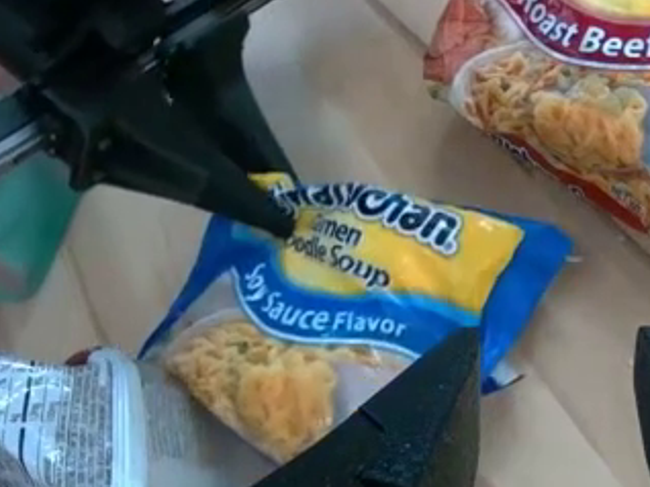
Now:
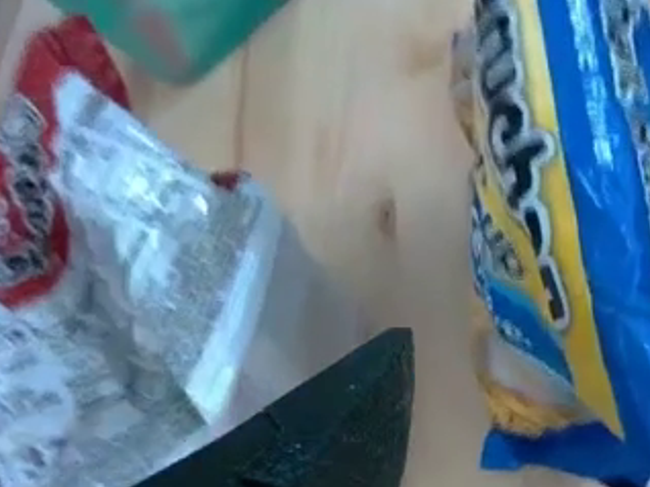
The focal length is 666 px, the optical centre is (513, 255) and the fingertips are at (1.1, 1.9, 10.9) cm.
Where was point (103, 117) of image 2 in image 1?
out of view
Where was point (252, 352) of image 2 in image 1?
[153, 472]
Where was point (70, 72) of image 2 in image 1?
out of view
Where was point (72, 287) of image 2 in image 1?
out of view
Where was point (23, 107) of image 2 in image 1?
out of view
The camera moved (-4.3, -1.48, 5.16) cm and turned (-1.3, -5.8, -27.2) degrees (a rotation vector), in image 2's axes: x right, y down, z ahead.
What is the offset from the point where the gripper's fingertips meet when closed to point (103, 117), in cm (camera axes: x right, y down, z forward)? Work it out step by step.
In image 1: out of view, so can't triangulate
Estimated depth ≈ 15.1 cm
Right of the camera = (x − centre x) × depth ÷ focal length = (103 − 513) × 15.1 ÷ 666 = -9.3 cm
Down from the camera = (y − centre y) × depth ÷ focal length = (117 − 255) × 15.1 ÷ 666 = -3.1 cm
Offset = (right, down, depth) − fingertips = (-9.3, -3.1, 15.1) − (1.1, 1.9, 10.9) = (-10.4, -5.0, 4.2) cm
If I closed now, would that point be between the fingertips? no
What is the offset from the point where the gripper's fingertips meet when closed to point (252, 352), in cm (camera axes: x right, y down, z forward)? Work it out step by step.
In image 1: (153, 472)
Lens distortion: small
Corrected for the turn = (153, 472) rotated by (1.3, 5.8, 27.2) degrees = (184, 283)
Shift in y = 283 − 352 = -69 px
Pixels from centre = 283 − 255 = 28 px
Depth = (focal length × move down − pixels from centre × move ahead) ÷ shift = (666 × (-1.48) − 28 × 5.16) ÷ (-69) = (-985.68 − 144.48) ÷ (-69) = -1130.16 ÷ (-69) = 16.4 cm
Right of the camera = (x − centre x) × depth ÷ focal length = (252 − 513) × 16.4 ÷ 666 = -6.4 cm
Down from the camera = (y − centre y) × depth ÷ focal length = (352 − 255) × 16.4 ÷ 666 = 2.4 cm
Offset = (right, down, depth) − fingertips = (-6.4, 2.4, 16.4) − (1.1, 1.9, 10.9) = (-7.5, 0.5, 5.5) cm
If I closed now, would that point be between the fingertips? no
